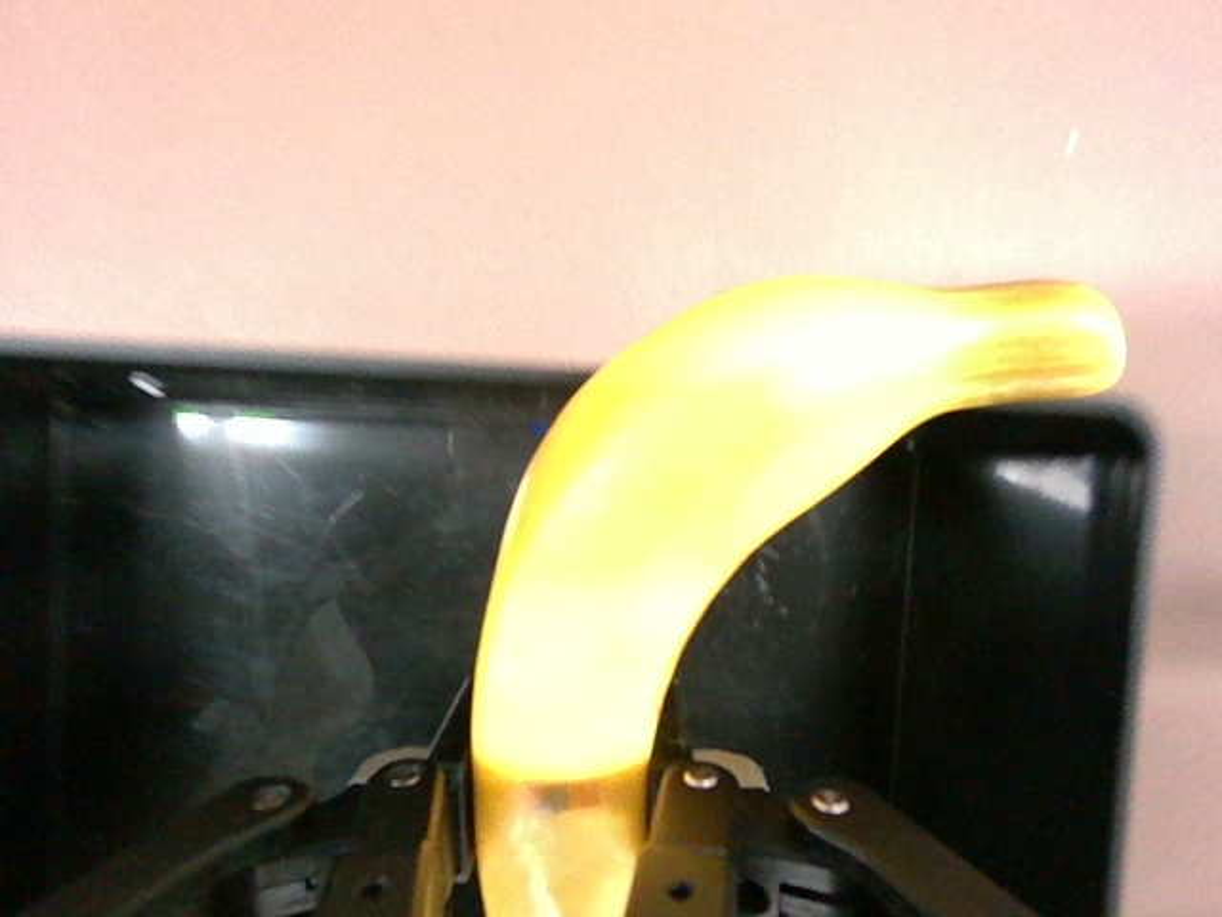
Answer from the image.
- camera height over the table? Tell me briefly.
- The camera is at 26.1 cm.
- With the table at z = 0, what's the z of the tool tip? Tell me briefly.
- The tips are 10.0 cm up.
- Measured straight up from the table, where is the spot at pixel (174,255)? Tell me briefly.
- Its height is 0.0 cm.
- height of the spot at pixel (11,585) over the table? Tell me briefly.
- Its height is 1.8 cm.
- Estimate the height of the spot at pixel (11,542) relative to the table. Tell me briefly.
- Its height is 1.8 cm.
